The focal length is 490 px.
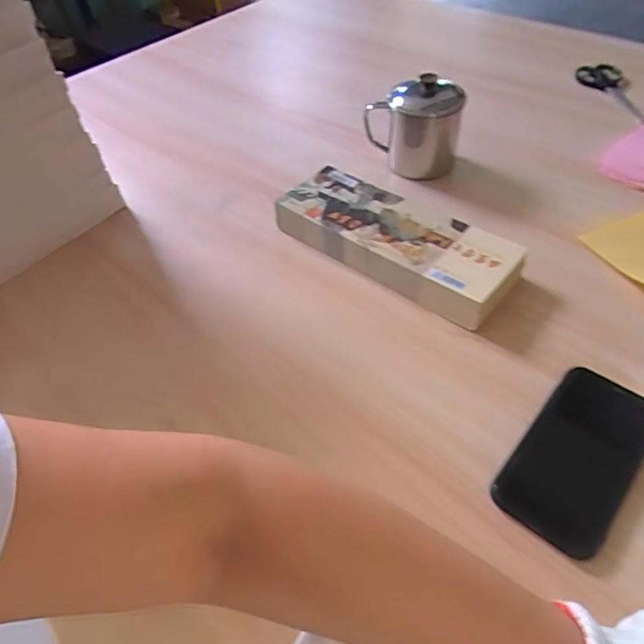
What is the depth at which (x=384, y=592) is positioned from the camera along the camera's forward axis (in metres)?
0.226

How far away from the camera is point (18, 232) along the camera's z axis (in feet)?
2.262

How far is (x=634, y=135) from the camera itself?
2.160 feet

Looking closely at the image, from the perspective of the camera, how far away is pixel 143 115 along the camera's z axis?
0.804 metres

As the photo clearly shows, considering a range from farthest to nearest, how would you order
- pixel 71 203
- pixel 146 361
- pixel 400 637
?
pixel 71 203, pixel 146 361, pixel 400 637

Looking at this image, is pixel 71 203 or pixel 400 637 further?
pixel 71 203

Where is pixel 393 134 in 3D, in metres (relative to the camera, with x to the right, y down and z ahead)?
(0.093, -0.243, 0.641)

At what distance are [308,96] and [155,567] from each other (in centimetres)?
80.7

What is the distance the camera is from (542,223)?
0.553m

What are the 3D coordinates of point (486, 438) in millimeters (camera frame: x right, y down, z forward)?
(134, 94, 401)

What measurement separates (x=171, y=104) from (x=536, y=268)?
65.7 cm

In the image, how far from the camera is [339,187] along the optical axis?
0.588m

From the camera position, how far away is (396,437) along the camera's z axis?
40.8 centimetres

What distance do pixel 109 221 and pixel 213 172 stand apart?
16.2 centimetres

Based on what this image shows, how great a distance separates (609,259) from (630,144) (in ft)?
0.776

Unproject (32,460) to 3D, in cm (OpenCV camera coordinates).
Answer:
(-10.0, 4.8, 17.1)

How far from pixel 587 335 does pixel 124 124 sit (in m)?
0.720

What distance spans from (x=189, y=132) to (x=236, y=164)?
120 millimetres

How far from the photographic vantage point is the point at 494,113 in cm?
75.4

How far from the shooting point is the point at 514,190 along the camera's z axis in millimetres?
582

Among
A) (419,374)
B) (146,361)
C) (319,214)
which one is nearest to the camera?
(419,374)

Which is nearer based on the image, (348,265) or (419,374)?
(419,374)
